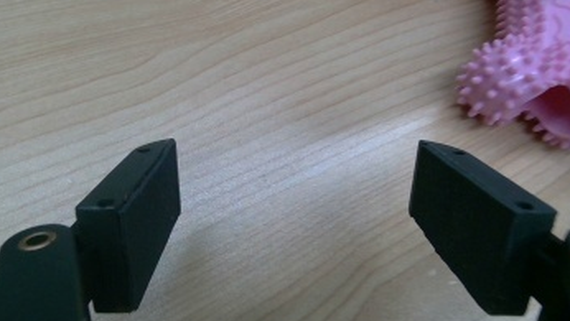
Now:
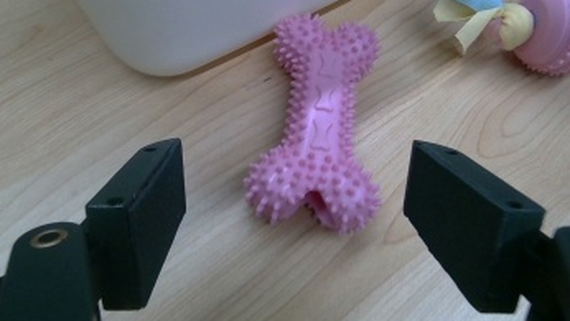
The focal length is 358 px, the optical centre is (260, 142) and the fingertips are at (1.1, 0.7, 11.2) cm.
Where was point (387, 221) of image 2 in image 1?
out of view
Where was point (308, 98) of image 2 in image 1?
out of view
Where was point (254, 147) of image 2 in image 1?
[449, 54]
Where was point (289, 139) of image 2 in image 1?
[521, 30]
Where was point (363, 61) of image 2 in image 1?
out of view
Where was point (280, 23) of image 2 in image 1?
out of view
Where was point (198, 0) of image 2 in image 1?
out of view
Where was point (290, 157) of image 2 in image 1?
[529, 46]
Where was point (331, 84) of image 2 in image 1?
out of view
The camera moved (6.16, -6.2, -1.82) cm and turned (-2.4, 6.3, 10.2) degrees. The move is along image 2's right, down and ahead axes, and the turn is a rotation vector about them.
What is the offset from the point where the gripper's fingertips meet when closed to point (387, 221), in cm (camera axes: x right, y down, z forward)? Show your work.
In image 1: out of view, so can't triangulate
Estimated depth ≈ 16.9 cm
Right of the camera = (x - centre x) · depth / focal length = (387 - 260) · 16.9 / 358 = 6.0 cm
Down from the camera = (y - centre y) · depth / focal length = (221 - 142) · 16.9 / 358 = 3.7 cm
From the fingertips = (right, down, depth) - fingertips = (6.0, 3.7, 16.9) - (1.1, 0.7, 11.2) = (4.9, 3.0, 5.7) cm
Between the fingers? no
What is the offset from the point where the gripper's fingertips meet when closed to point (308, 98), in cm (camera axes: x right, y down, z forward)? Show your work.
In image 1: out of view, so can't triangulate
Estimated depth ≈ 16.8 cm
Right of the camera = (x - centre x) · depth / focal length = (308 - 260) · 16.8 / 358 = 2.3 cm
Down from the camera = (y - centre y) · depth / focal length = (98 - 142) · 16.8 / 358 = -2.1 cm
From the fingertips = (right, down, depth) - fingertips = (2.3, -2.1, 16.8) - (1.1, 0.7, 11.2) = (1.2, -2.8, 5.6) cm
Between the fingers? no
